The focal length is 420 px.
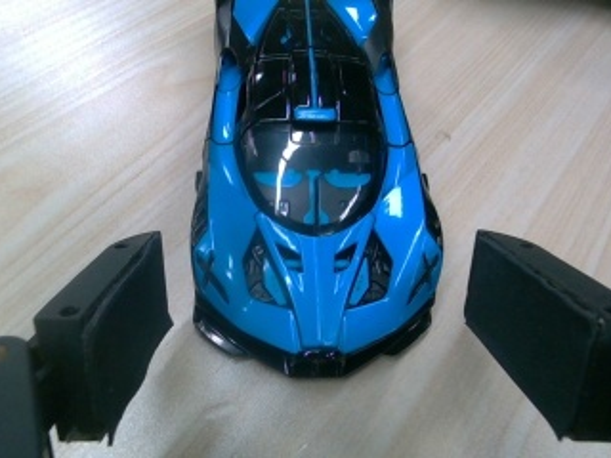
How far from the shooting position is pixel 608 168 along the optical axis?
6.54 inches

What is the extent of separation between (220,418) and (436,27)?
0.637 ft

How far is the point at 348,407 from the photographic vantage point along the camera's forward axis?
112mm

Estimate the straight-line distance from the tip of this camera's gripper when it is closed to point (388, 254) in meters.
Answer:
0.021

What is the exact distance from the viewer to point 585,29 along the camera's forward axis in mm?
212

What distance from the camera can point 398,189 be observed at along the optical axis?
0.122m

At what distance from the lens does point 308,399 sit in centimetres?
11.2

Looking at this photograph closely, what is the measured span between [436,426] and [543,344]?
5.1 centimetres

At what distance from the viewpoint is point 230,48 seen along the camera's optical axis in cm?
14.1

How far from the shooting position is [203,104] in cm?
16.3

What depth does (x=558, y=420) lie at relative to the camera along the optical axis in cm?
7.0

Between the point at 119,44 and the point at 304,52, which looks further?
the point at 119,44

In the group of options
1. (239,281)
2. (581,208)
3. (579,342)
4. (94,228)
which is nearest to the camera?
(579,342)

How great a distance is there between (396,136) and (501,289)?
6.3 cm

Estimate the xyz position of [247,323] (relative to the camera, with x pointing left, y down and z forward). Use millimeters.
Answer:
(15, 25, 107)

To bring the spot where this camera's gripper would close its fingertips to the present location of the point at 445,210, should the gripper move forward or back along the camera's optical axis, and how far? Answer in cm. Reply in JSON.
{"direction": "forward", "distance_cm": 3.4}

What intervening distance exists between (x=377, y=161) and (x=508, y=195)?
0.061 m

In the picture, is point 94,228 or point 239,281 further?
point 94,228

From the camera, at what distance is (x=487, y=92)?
18.2 centimetres

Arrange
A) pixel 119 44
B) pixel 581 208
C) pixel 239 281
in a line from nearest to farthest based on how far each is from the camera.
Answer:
pixel 239 281, pixel 581 208, pixel 119 44

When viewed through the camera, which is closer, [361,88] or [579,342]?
[579,342]

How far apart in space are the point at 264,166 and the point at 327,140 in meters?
0.021

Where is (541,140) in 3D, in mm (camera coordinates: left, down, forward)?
(-93, -35, 170)

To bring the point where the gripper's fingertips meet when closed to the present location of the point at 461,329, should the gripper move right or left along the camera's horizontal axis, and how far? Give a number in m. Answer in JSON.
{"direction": "right", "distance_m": 0.045}

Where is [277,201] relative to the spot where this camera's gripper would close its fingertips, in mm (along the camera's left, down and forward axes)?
(9, -15, 2)

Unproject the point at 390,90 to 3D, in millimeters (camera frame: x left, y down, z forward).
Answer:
(-28, -46, 141)

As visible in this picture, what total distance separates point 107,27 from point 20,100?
0.176ft
